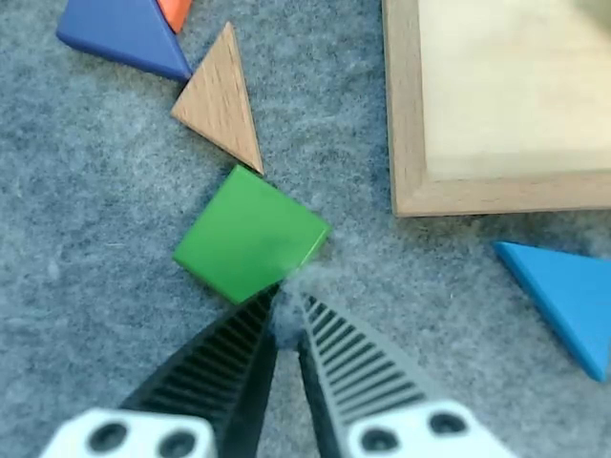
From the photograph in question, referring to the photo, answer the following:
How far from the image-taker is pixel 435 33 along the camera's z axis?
13.8 cm

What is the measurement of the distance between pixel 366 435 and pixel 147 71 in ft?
0.41

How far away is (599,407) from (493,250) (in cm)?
5.5

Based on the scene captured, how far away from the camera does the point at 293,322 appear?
11.1 cm

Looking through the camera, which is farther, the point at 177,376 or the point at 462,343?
the point at 462,343

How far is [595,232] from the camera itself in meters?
0.13

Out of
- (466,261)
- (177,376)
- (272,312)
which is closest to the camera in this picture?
(177,376)

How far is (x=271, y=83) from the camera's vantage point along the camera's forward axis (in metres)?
0.14

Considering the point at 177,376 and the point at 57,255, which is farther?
the point at 57,255

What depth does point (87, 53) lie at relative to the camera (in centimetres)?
14.8

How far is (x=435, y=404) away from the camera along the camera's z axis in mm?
77

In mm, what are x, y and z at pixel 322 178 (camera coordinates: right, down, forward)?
(5, -16, 139)

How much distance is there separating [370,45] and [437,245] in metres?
0.07

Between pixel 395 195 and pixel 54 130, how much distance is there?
0.12 metres

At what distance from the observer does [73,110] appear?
0.15 m

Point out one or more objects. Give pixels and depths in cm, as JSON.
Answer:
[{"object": "plain wooden triangle", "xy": [221, 102], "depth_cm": 13.4}, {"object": "grey worktop", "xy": [75, 286], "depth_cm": 14.1}, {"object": "green square block", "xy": [250, 247], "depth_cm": 12.9}, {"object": "light blue triangle", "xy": [562, 286], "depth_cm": 12.3}]

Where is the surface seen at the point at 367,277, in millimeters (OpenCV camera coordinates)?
(19, 15, 136)

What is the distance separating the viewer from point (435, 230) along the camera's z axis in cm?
13.5
